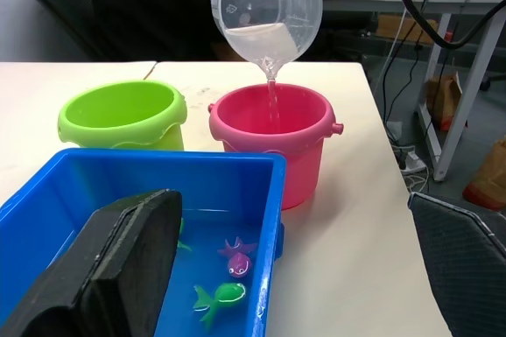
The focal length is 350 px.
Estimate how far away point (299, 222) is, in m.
0.34
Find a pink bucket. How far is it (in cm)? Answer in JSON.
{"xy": [296, 141], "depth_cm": 29.0}
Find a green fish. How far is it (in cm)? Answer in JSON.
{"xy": [228, 294], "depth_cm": 25.2}
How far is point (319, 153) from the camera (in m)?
0.33
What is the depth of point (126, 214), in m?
0.07
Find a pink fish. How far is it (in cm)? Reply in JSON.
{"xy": [240, 263], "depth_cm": 27.5}
